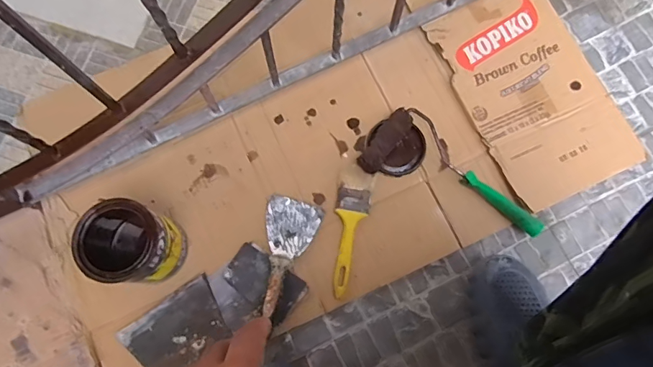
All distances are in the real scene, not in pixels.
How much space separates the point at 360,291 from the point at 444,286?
5.08 inches

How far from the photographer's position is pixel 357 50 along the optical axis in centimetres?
72.4

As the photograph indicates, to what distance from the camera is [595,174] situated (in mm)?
729

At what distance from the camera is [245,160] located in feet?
2.382

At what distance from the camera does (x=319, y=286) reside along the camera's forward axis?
2.219ft

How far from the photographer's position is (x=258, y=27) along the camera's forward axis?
20.90 inches

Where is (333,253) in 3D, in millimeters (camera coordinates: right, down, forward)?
(10, 108, 682)

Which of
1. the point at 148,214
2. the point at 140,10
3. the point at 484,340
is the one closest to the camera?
the point at 148,214

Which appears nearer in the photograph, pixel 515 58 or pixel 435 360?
pixel 435 360

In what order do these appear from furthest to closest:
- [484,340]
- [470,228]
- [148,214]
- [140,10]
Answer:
[140,10]
[470,228]
[484,340]
[148,214]

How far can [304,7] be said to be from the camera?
68.7 centimetres

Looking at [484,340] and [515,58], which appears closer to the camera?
[484,340]

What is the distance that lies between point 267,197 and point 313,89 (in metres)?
0.200

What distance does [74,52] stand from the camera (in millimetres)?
783

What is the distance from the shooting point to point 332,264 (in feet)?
2.230

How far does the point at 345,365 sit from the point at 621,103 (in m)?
0.640

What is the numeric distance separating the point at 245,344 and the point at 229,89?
55.3cm

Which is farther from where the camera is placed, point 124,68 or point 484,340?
point 124,68

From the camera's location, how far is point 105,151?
0.655m

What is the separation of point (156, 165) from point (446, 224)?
1.568 ft

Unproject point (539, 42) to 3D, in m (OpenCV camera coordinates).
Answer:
(0.369, -0.245, 0.770)

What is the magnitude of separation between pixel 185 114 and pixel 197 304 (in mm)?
288

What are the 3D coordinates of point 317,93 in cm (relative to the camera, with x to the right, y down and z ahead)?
(-1.5, -15.1, 75.1)
